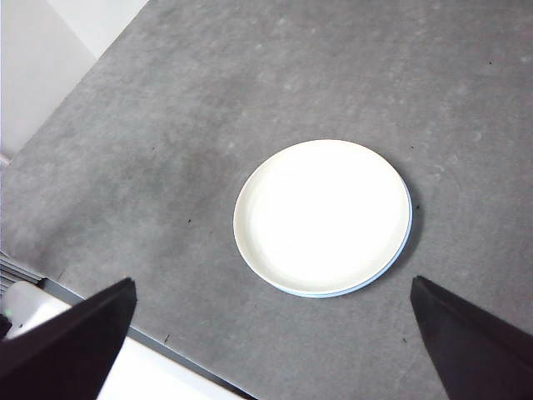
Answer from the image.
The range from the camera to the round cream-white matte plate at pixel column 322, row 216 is 46 centimetres.
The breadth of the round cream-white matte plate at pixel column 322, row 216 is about 20 centimetres.
